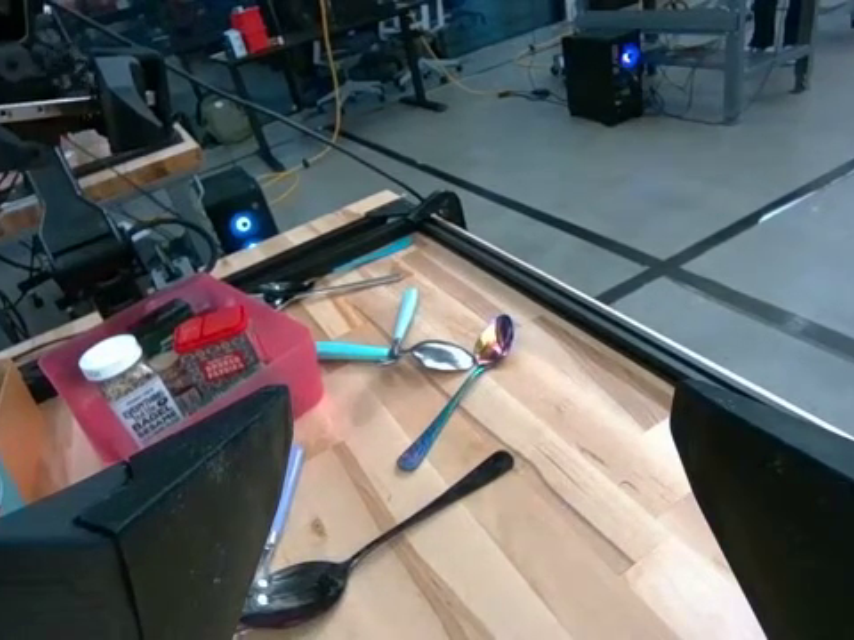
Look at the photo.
fingertips—the jar at (114, 367) distance in inches? 16.9 inches.
Tell me how much farther the gripper must advance to line up with the spoon at (493, 340). Give it in inches. 14.9 inches.
